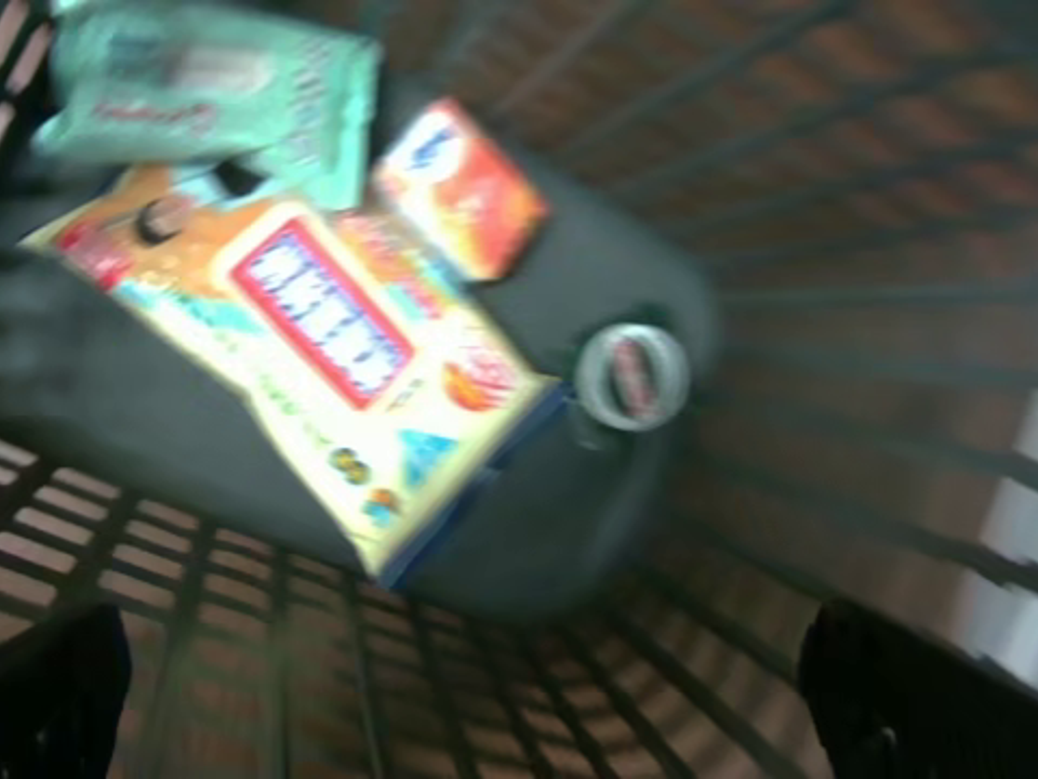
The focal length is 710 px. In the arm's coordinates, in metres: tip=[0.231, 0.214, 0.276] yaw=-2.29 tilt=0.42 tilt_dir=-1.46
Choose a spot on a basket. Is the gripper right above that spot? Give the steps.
Basket: at (879, 150)
Where the gripper would land: (312, 393)
Offset right in the image ~ 0.176 m
Offset up in the image ~ 0.094 m
Image right, in the arm's axes = (cos(yaw), sin(yaw)) = (cos(-2.29), sin(-2.29)) = (-0.659, -0.752)
Image up, in the arm's axes = (-sin(yaw), cos(yaw)) = (0.752, -0.659)
Move = offset right * image right + offset up * image up = 0.176 * (-0.659, -0.752) + 0.094 * (0.752, -0.659) = (-0.045, -0.194) m
Target = tip + move = (0.231, 0.214) + (-0.045, -0.194) = (0.186, 0.020) m
Distance to move = sqrt((-0.045)**2 + (-0.194)**2) = 0.199 m
Lined up (within 0.02 m)? 0.199 >= 0.02, so no
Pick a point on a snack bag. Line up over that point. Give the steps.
Snack bag: at (450, 182)
Where the gripper would land: (312, 393)
Offset right in the image ~ 0.066 m
Offset up in the image ~ 0.094 m
Image right, in the arm's axes = (cos(yaw), sin(yaw)) = (cos(-2.29), sin(-2.29)) = (-0.659, -0.752)
Image up, in the arm's axes = (-sin(yaw), cos(yaw)) = (0.752, -0.659)
Move = offset right * image right + offset up * image up = 0.066 * (-0.659, -0.752) + 0.094 * (0.752, -0.659) = (0.027, -0.112) m
Target = tip + move = (0.231, 0.214) + (0.027, -0.112) = (0.258, 0.102) m
Distance to move = sqrt(0.027**2 + (-0.112)**2) = 0.115 m
Already lined up (within 0.02 m)? 0.115 >= 0.02, so no
